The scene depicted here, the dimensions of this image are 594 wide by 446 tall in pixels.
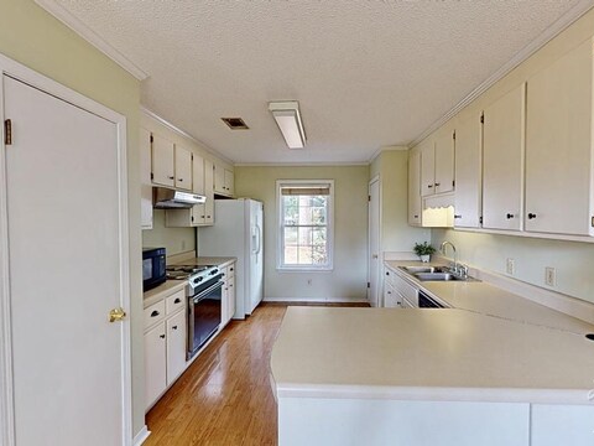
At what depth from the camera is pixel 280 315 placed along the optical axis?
16.1 ft

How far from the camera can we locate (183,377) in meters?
3.08

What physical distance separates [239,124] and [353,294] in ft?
11.5

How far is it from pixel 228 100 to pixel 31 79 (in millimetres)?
1382

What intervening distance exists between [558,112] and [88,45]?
2317mm

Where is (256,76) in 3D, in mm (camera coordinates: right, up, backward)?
(-254, 950, -2138)

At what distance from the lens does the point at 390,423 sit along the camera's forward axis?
1.13 meters

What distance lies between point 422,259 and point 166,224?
3075mm

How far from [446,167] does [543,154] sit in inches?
52.8

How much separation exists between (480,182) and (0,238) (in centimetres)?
259

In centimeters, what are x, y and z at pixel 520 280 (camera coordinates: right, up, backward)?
(160, -41, -226)

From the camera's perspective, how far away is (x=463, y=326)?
163cm

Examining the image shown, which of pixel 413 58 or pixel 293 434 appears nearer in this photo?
pixel 293 434

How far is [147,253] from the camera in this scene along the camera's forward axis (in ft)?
8.65

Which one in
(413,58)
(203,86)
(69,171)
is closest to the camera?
(69,171)

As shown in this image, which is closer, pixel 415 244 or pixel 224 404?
pixel 224 404

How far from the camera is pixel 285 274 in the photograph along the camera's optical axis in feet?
18.5

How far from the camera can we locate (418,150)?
369 cm

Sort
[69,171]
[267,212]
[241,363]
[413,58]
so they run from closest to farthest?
[69,171], [413,58], [241,363], [267,212]

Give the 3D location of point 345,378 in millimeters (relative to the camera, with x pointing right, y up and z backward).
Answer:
(176, -551, -1155)

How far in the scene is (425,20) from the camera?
4.95 ft

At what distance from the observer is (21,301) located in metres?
1.33

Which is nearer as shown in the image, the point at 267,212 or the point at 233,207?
the point at 233,207
